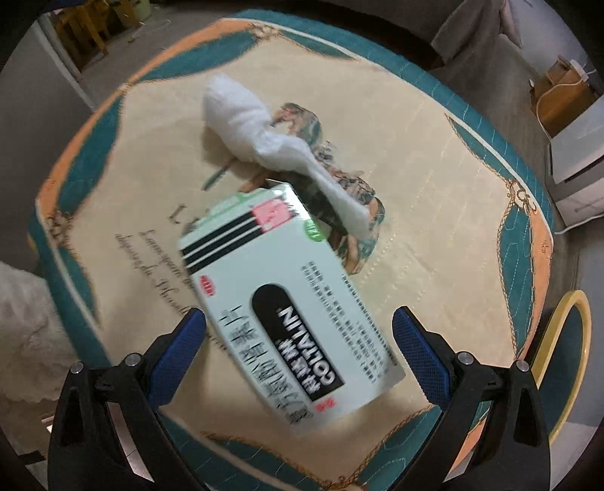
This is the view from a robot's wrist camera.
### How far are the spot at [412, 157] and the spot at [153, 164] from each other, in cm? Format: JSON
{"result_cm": 19.7}

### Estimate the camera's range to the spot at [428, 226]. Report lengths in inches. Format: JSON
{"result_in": 5.6}

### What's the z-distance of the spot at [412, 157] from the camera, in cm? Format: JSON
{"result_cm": 15.1}

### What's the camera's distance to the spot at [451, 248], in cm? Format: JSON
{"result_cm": 13.8}

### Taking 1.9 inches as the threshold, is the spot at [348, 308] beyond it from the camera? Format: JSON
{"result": true}

